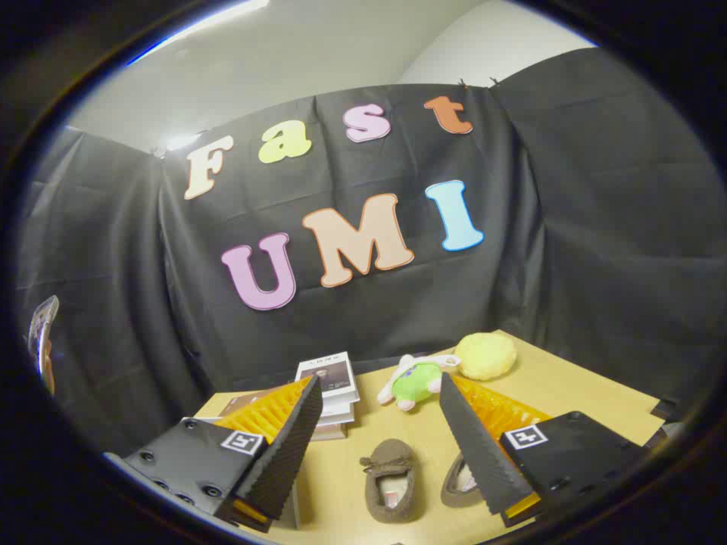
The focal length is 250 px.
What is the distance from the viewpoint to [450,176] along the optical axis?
98.6 cm

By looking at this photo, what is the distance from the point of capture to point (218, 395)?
2.739 ft

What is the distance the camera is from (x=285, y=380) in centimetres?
98.0

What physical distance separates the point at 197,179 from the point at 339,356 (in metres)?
1.203

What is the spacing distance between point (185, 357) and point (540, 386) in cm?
132.9

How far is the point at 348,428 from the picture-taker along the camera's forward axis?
1.628 feet

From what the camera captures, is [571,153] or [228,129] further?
[228,129]

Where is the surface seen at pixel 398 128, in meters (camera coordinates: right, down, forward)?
(0.148, -0.789, 0.987)

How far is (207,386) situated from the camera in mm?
892

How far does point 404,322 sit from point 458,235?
0.475 metres

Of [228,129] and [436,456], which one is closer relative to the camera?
[436,456]

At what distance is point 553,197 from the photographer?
0.831 m

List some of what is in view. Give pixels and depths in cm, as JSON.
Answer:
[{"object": "yellow fluffy ball", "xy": [486, 356], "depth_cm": 55.9}, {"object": "wooden table", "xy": [575, 393], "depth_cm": 33.8}, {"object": "green toy", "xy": [415, 381], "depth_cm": 52.0}]

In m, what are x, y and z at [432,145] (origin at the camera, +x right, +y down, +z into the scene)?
(0.302, -0.682, 0.985)

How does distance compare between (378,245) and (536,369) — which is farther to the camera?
(378,245)

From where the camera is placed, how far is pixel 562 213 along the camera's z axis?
31.82 inches

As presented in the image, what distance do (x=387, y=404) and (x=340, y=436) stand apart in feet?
0.602

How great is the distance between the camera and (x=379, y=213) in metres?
0.988
